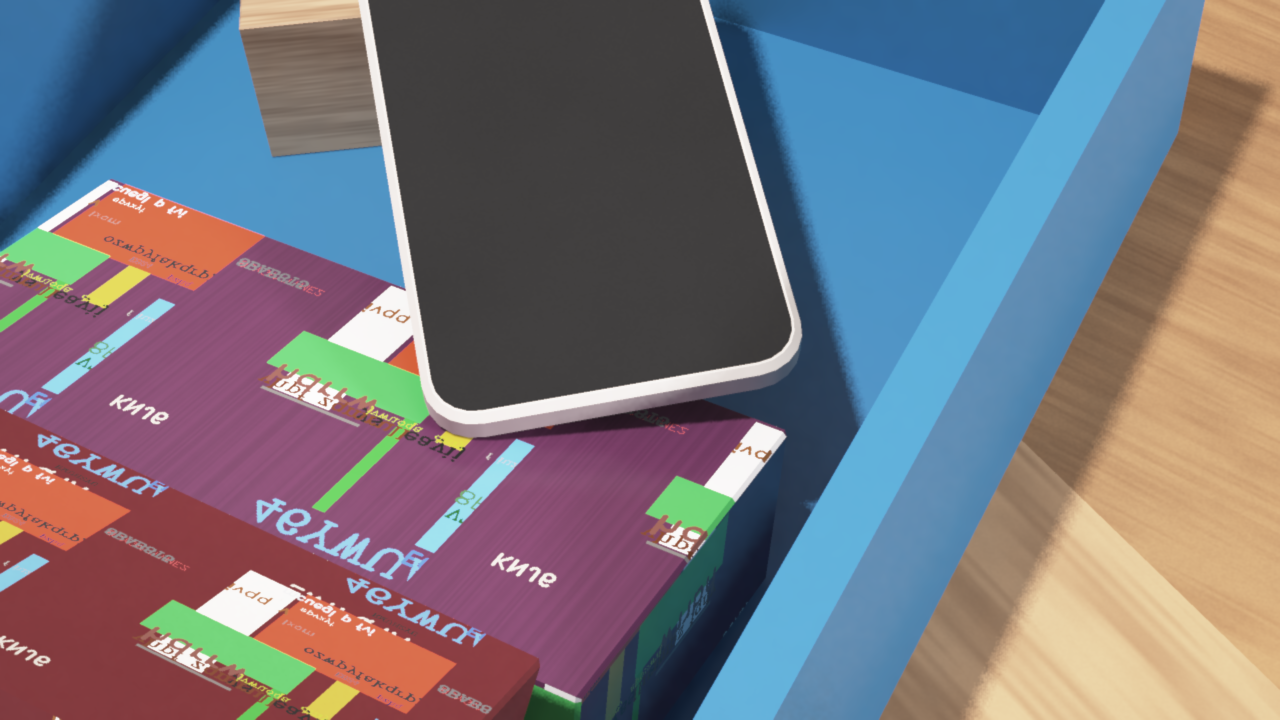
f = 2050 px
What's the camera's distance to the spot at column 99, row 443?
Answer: roughly 38.5 cm
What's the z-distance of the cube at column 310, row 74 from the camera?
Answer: roughly 49.7 cm
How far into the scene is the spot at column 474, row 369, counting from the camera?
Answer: roughly 39.4 cm
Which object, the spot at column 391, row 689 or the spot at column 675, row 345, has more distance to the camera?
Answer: the spot at column 675, row 345
